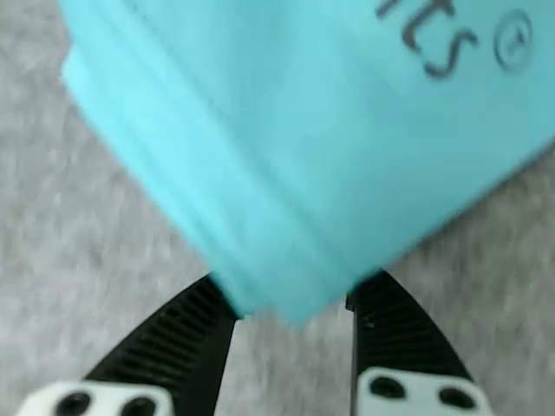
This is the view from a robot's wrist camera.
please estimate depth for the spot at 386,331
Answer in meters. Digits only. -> 0.092
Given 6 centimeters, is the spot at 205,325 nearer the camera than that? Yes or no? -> no
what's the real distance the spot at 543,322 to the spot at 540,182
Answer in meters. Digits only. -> 0.053
